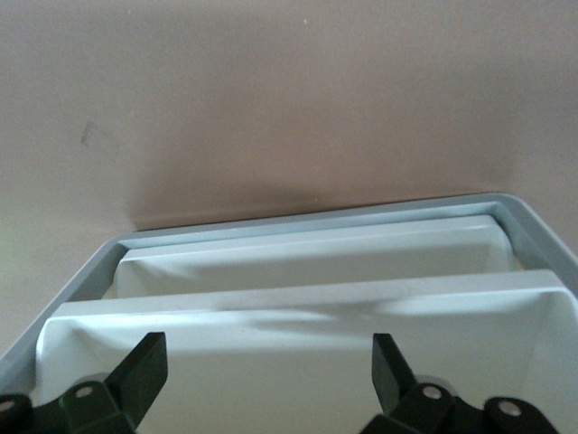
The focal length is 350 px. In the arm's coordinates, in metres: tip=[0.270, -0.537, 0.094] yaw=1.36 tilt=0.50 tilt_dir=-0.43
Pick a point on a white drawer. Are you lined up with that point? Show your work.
White drawer: at (298, 307)
Where the gripper would land: (273, 333)
Offset right in the picture ~ 0.013 m
Offset up in the picture ~ 0.019 m
Picture right, in the arm's axes = (cos(yaw), sin(yaw)) = (cos(1.36), sin(1.36)) = (0.209, 0.978)
Picture up, in the arm's axes = (-sin(yaw), cos(yaw)) = (-0.978, 0.209)
Move = offset right * picture right + offset up * picture up = 0.013 * (0.209, 0.978) + 0.019 * (-0.978, 0.209) = (-0.016, 0.017) m
New position = tip + move = (0.270, -0.537) + (-0.016, 0.017) = (0.254, -0.520) m
Distance to move = sqrt((-0.016)**2 + 0.017**2) = 0.023 m
Lined up (within 0.02 m)? 0.023 >= 0.02, so no
